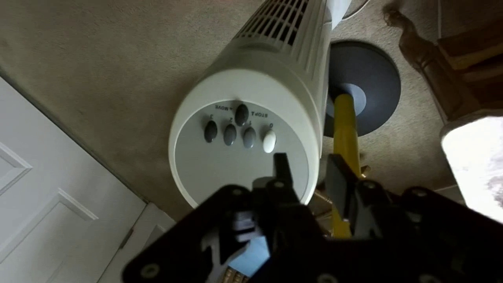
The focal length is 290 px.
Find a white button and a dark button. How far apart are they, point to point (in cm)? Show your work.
White button: at (269, 141), depth ~ 24.3 cm
Dark button: at (241, 114), depth ~ 24.0 cm
Offset across the image ~ 3.3 cm
Depth offset = 24.3 - 24.0 = 0.3 cm
Total distance = sqrt(offset across the image**2 + depth offset**2) = sqrt(3.3**2 + 0.3**2) = 3.3 cm
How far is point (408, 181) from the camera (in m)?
1.127
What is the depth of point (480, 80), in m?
0.435
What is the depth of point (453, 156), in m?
0.416
